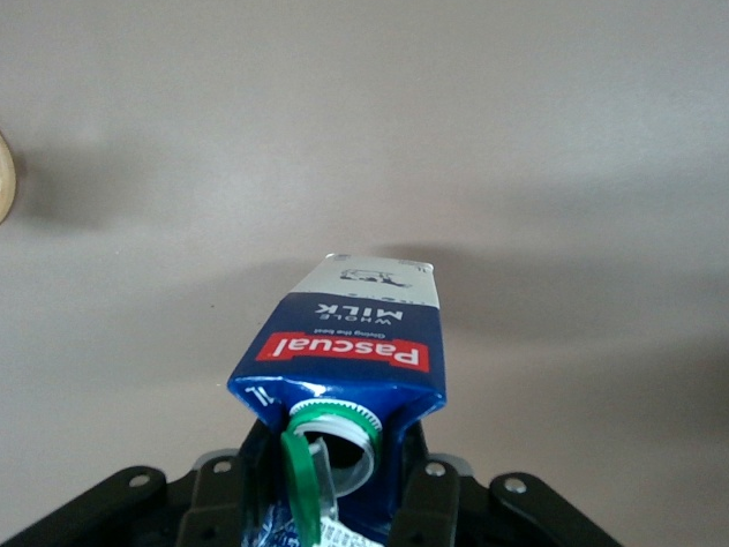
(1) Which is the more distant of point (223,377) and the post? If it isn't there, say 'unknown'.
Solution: unknown
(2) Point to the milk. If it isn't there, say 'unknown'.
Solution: (353,337)
